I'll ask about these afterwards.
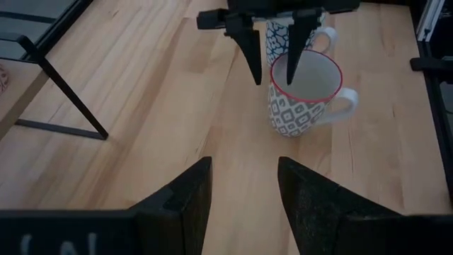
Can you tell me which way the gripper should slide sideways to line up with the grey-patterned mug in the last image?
right

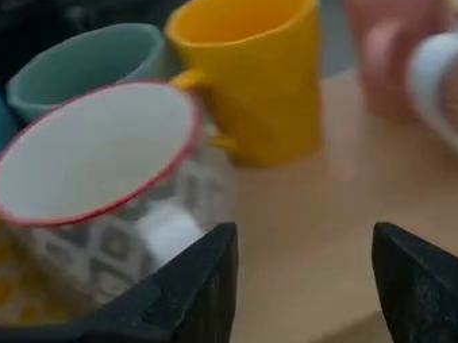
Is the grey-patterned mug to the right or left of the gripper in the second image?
left

